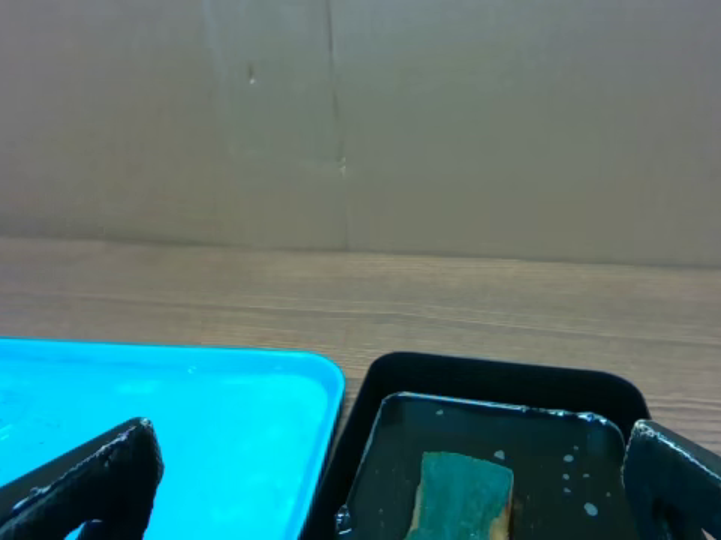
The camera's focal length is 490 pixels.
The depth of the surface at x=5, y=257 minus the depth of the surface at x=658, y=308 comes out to 23.4 centimeters.
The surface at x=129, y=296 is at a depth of 58.0 centimeters.
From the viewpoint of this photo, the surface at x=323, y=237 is 66.6 centimeters away.
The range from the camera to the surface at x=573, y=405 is 34.4 centimeters.
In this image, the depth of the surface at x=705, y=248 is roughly 54.9 centimeters.
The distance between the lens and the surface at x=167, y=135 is 65.1 centimeters.
